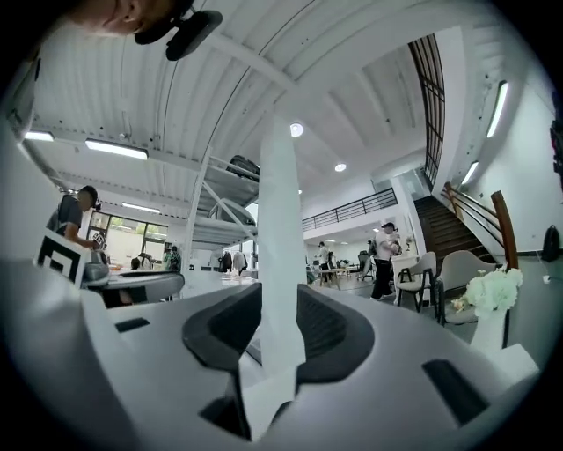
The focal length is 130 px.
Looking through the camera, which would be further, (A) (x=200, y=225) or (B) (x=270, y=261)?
(A) (x=200, y=225)

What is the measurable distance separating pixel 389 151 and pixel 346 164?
6.715 feet

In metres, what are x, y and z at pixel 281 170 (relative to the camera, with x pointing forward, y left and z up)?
(0.976, -0.009, 0.389)

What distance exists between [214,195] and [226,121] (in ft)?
4.44

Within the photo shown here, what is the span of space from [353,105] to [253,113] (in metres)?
4.46

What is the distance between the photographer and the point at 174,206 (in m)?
3.26

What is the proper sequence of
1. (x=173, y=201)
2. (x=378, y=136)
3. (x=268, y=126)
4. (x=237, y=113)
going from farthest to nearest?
(x=378, y=136) > (x=173, y=201) > (x=237, y=113) > (x=268, y=126)

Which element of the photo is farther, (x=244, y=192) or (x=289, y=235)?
(x=244, y=192)

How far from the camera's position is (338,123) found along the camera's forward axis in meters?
4.12

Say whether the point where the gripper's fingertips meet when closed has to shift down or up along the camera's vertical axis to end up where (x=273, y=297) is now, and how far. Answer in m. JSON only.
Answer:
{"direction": "down", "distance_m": 0.377}

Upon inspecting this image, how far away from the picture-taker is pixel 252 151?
1979 millimetres

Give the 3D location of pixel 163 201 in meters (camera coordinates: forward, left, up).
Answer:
(3.050, 3.364, 0.576)

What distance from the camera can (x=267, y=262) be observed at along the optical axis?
781 millimetres

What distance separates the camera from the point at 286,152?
1.08 metres

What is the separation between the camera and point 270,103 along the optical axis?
1279 mm

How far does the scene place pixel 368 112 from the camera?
3.51 meters

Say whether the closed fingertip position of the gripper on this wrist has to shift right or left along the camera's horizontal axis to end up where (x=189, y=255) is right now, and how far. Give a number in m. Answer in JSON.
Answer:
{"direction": "left", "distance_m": 0.495}

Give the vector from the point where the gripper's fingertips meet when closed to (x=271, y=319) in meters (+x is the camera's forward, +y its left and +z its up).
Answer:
(0.560, 0.047, -0.513)

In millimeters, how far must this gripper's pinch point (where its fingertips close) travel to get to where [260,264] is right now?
769

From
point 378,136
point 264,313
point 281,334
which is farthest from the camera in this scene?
point 378,136

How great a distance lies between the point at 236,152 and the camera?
2.00 metres

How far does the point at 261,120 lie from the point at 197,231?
1551mm

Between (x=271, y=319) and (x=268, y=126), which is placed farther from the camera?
(x=268, y=126)

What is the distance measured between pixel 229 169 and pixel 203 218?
507 mm

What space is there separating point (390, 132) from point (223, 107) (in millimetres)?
6518

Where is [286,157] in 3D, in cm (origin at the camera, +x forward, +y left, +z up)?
(106.1, -4.7, 54.4)

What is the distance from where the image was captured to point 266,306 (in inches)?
28.24
